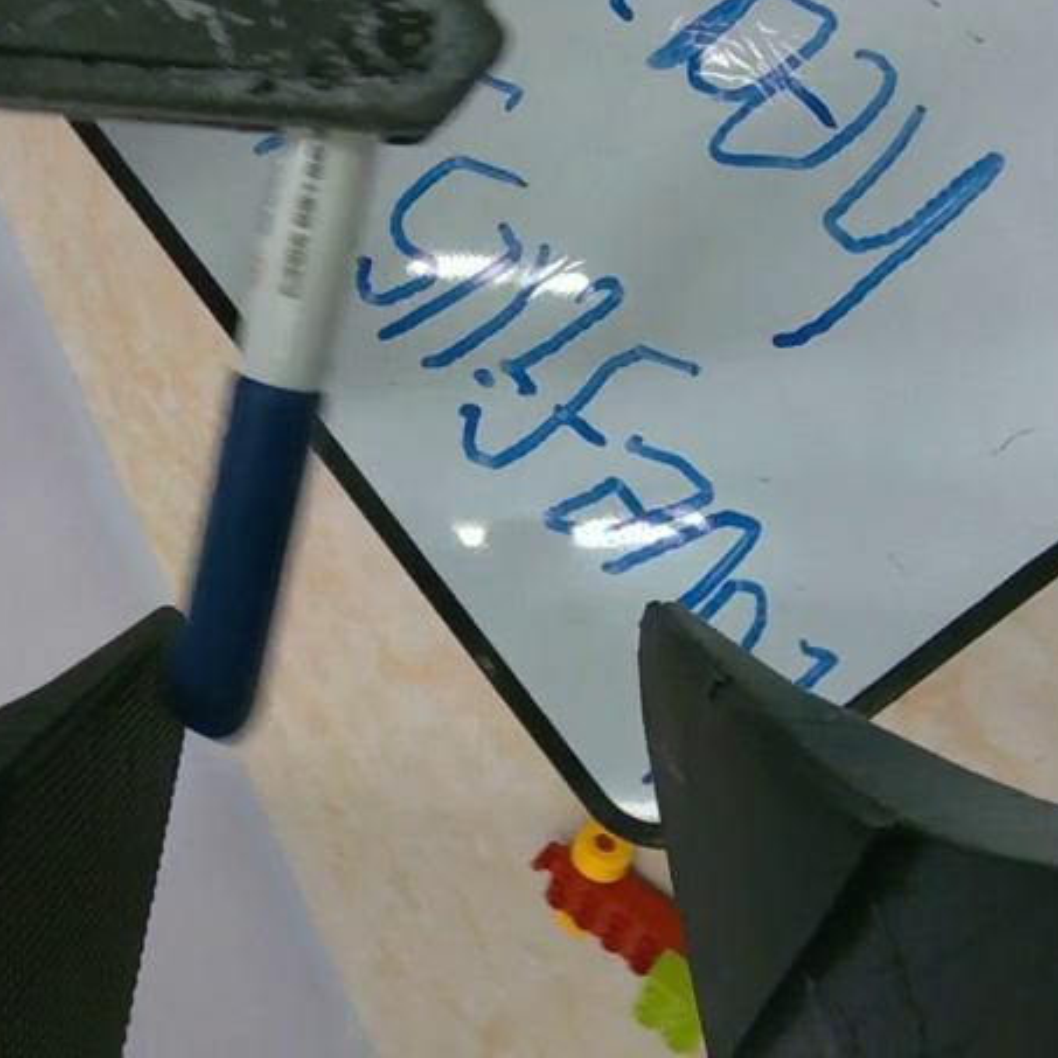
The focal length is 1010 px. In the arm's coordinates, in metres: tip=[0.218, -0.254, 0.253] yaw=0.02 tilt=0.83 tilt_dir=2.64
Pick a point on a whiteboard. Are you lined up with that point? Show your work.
Whiteboard: pixel (848, 276)
Spot straight below the gripper: (798, 393)
Offset right in the image: about -0.002 m
Offset up in the image: about 0.023 m
Image right, in the arm's axes = (cos(yaw), sin(yaw)) = (cos(0.02), sin(0.02)) = (1.000, 0.020)
Image up, in the arm's axes = (-sin(yaw), cos(yaw)) = (-0.020, 1.000)
Move = offset right * image right + offset up * image up = -0.002 * (1.000, 0.020) + 0.023 * (-0.020, 1.000) = (-0.002, 0.023) m
Goal = tip + move = (0.218, -0.254) + (-0.002, 0.023) = (0.216, -0.231) m
Distance to move = sqrt((-0.002)^2 + 0.023^2) = 0.023 m
Lined up (within 0.02 m)? 0.023 >= 0.02, so no
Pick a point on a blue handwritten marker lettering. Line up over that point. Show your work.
Blue handwritten marker lettering: pixel (568, 416)
Spot straight below the gripper: (798, 393)
Offset right in the image: about -0.039 m
Offset up in the image: about -0.007 m
Image right, in the arm's axes = (cos(yaw), sin(yaw)) = (cos(0.02), sin(0.02)) = (1.000, 0.020)
Image up, in the arm's axes = (-sin(yaw), cos(yaw)) = (-0.020, 1.000)
Move = offset right * image right + offset up * image up = -0.039 * (1.000, 0.020) + (-0.007) * (-0.020, 1.000) = (-0.039, -0.008) m
Goal = tip + move = (0.218, -0.254) + (-0.039, -0.008) = (0.179, -0.262) m
Distance to move = sqrt((-0.039)^2 + (-0.008)^2) = 0.040 m
Lined up already (within 0.02 m)? 0.040 >= 0.02, so no
